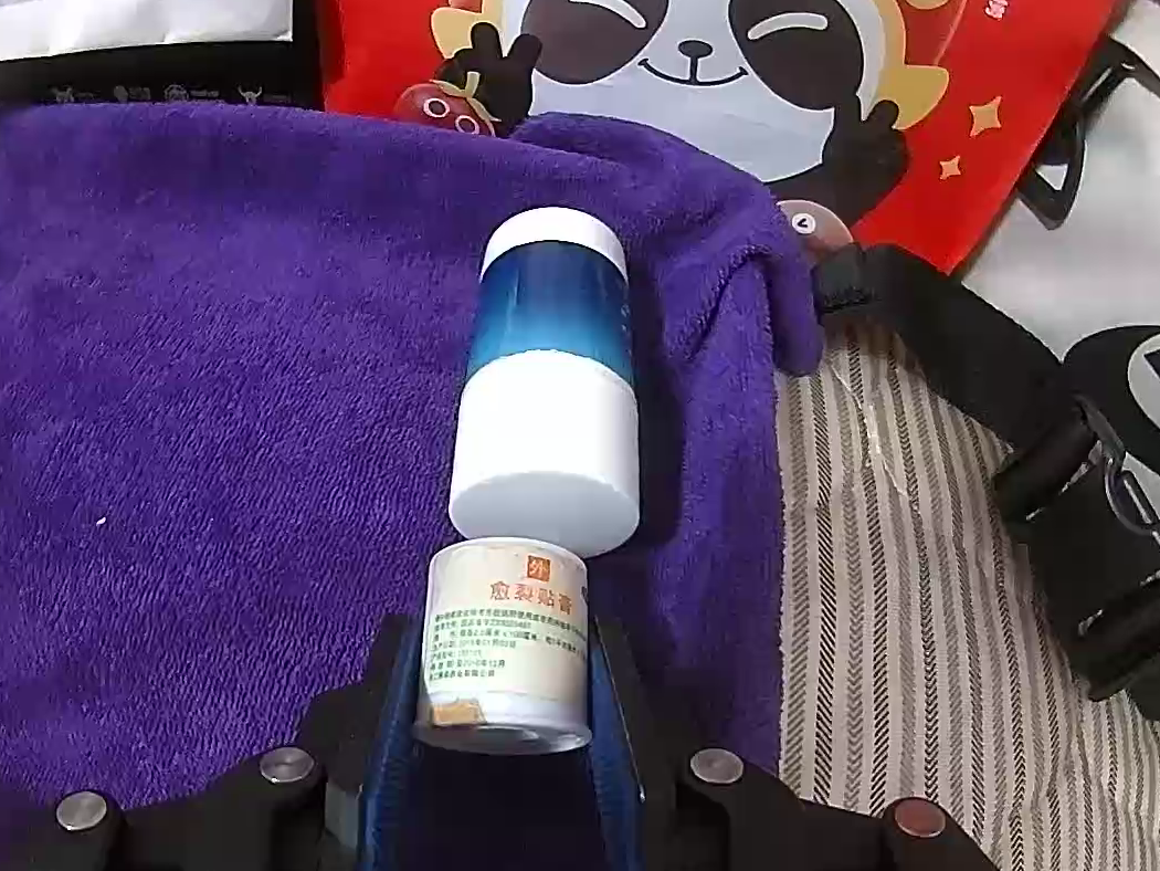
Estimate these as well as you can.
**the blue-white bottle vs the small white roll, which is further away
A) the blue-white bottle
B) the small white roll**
A

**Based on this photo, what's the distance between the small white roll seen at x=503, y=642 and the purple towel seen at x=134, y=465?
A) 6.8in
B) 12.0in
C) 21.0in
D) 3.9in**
D

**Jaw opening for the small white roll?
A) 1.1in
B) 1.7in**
A

